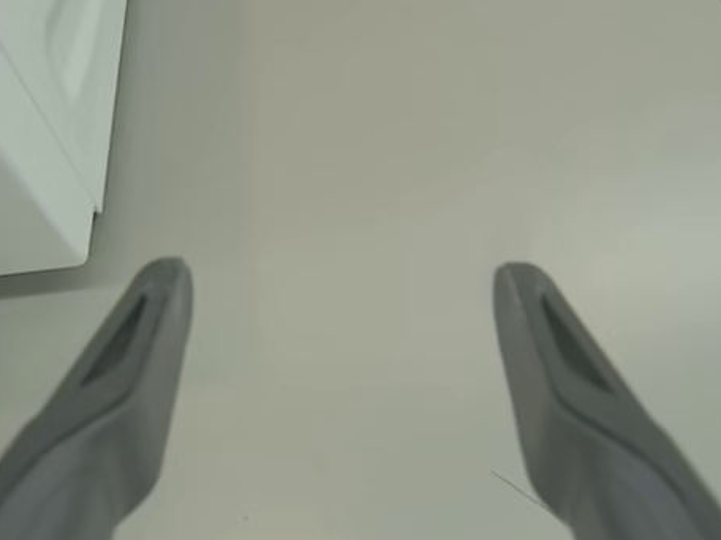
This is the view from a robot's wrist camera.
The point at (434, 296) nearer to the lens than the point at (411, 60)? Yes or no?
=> Yes.
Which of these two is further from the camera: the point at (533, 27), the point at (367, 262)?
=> The point at (533, 27).
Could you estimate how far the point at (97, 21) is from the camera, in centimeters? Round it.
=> About 52 cm.
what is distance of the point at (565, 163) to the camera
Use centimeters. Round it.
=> About 53 cm.
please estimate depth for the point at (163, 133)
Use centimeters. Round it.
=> About 56 cm.
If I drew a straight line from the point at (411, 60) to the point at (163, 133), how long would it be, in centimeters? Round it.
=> About 19 cm.
